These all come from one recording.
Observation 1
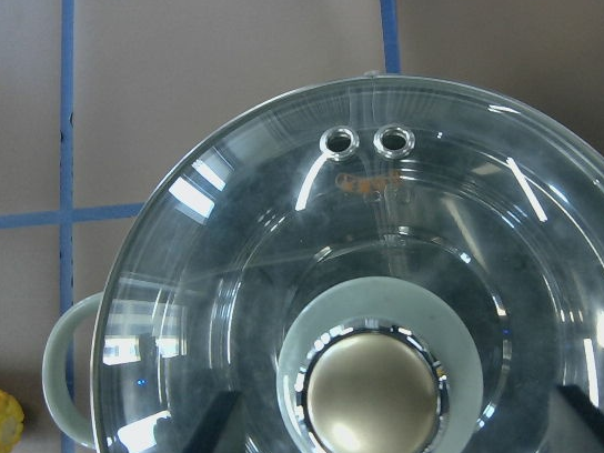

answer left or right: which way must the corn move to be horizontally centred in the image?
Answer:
right
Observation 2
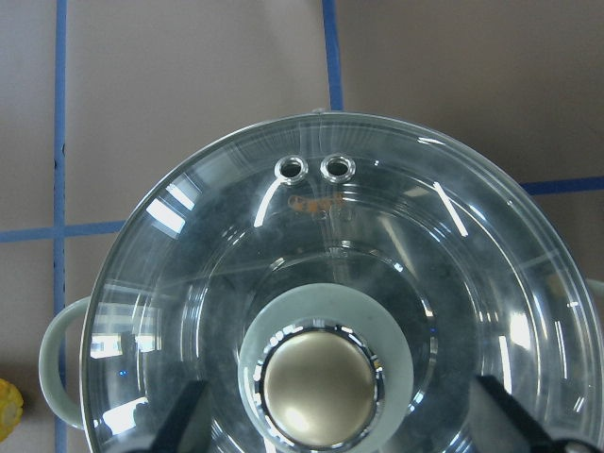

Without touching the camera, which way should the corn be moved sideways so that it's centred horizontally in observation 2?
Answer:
right
